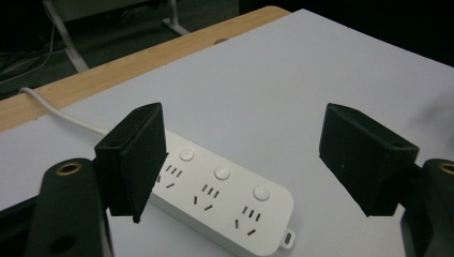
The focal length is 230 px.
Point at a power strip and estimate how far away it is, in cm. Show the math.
Pixel: (216, 196)
Edge pixels: (206, 235), (239, 167)
Apparent span = sqrt((239 - 206)^2 + (235 - 167)^2) = 76 px
True span ≈ 7.0 cm
Distance = focal length * true span / apparent span = 230 * 7.0 / 76 = 21.2 cm
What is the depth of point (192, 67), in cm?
39.4
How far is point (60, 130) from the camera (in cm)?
29.5
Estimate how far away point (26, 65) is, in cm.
152.1
